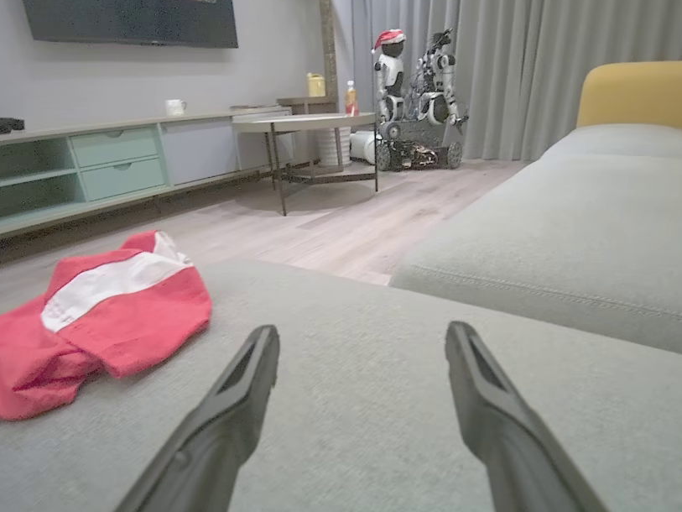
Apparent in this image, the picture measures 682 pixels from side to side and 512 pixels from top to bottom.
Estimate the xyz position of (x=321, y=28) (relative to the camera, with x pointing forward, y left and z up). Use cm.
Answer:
(354.3, 15.1, 182.3)

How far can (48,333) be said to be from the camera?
334 millimetres

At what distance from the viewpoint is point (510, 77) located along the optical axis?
132.36 inches

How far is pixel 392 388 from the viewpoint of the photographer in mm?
273

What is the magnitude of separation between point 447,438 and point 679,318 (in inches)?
14.81

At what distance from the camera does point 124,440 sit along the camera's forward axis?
0.252 m

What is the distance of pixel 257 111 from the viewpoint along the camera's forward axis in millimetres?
2732

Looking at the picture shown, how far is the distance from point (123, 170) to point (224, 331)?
2023mm

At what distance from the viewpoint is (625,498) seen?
0.178m

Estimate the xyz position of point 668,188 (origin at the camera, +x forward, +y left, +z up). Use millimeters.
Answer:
(818, -661, 138)

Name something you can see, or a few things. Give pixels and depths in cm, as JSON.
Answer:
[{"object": "bottle", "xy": [350, 98], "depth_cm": 235.2}]

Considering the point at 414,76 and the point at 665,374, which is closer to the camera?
the point at 665,374

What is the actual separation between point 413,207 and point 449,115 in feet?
4.634

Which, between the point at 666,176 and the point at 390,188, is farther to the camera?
the point at 390,188

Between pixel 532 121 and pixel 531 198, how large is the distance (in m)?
2.978

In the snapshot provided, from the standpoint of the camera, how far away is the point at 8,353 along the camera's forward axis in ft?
1.005

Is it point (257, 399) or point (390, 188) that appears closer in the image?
point (257, 399)

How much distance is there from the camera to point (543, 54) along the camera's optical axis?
126.27 inches
